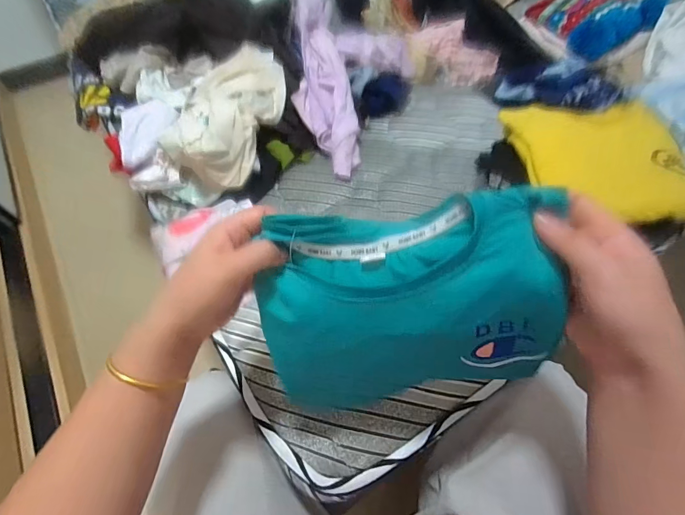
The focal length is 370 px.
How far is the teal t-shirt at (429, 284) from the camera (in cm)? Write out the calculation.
Edge pixels: (258, 313), (567, 278)
Real size: about 26.3 cm
Apparent size = sqrt((567 - 258)^2 + (313 - 278)^2) = 311 px
Depth = focal length * real size / apparent size = 370 * 26.3 / 311 = 31.3 cm
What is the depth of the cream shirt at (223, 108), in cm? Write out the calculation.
Edge pixels: (272, 52), (192, 175)
Real size: about 24.9 cm
Apparent size = sqrt((272 - 192)^2 + (175 - 52)^2) = 147 px
Depth = focal length * real size / apparent size = 370 * 24.9 / 147 = 62.7 cm
